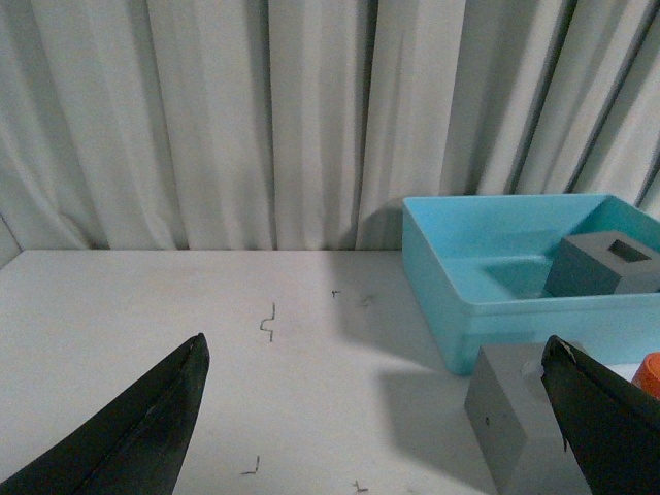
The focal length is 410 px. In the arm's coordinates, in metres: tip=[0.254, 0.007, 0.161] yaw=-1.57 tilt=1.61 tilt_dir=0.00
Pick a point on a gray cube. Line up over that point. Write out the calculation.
Gray cube: pixel (507, 404)
Going straight down, the gripper lands: below the picture
Error right in the picture ≈ 0.131 m
Error up in the picture ≈ 0.136 m
Picture right, in the arm's axes = (cos(yaw), sin(yaw)) = (cos(-1.57), sin(-1.57)) = (0.001, -1.000)
Picture up, in the arm's axes = (-sin(yaw), cos(yaw)) = (1.000, 0.001)
Move = error right * picture right + error up * picture up = 0.131 * (0.001, -1.000) + 0.136 * (1.000, 0.001) = (0.136, -0.131) m
Goal = tip + move = (0.254, 0.007) + (0.136, -0.131) = (0.390, -0.124) m
Distance to move = sqrt(0.136^2 + (-0.131)^2) = 0.189 m
Lined up before moving (within 0.02 m)? 0.189 >= 0.02, so no
